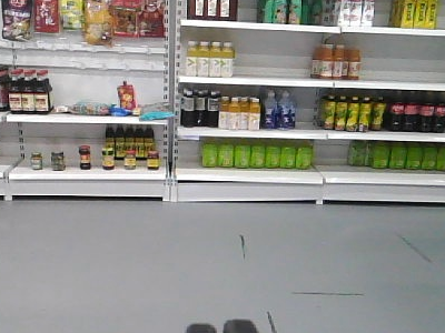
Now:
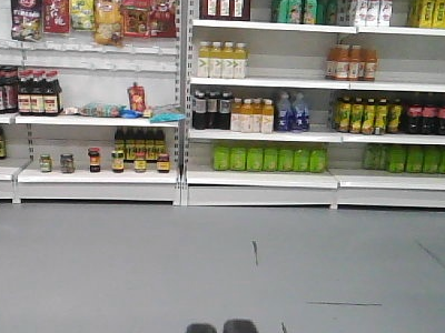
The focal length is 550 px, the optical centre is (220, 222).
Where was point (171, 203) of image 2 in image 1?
[161, 199]
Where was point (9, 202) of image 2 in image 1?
[1, 199]
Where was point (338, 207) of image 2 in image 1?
[324, 202]
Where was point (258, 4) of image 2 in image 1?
[245, 5]
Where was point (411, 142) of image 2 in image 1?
[393, 139]
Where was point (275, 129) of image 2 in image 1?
[262, 126]
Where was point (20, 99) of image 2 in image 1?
[11, 98]
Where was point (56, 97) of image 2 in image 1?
[46, 95]
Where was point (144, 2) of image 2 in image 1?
[133, 3]
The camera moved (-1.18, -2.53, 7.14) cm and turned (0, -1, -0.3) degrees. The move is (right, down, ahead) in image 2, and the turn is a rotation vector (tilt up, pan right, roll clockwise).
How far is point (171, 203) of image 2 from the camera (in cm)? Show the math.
Match in image 1: (161, 199)
Lens distortion: small
With the camera's turn undone = (161, 199) rotated by (0, 1, 0.3) degrees = (171, 199)
Disparity in y = 199 - 203 = -4 px, too small to triangulate
Depth ≈ 314.9 cm
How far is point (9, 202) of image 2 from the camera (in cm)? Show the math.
Match in image 1: (1, 199)
Lens distortion: small
With the camera's turn undone = (1, 199) rotated by (0, 1, 0.3) degrees = (12, 198)
Disparity in y = 198 - 202 = -4 px, too small to triangulate
Depth ≈ 306.0 cm
